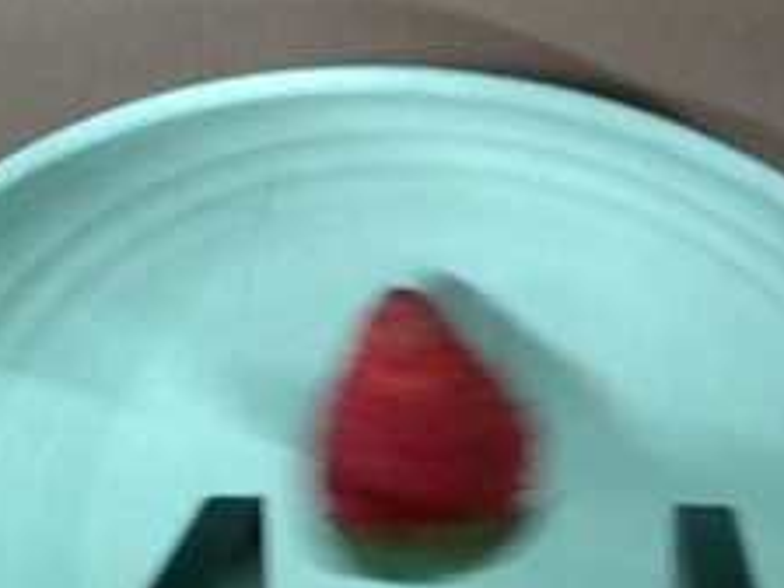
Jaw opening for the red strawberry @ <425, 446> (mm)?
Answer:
around 26 millimetres
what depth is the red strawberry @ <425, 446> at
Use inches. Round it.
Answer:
around 7 inches
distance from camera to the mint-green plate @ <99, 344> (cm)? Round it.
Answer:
around 20 centimetres
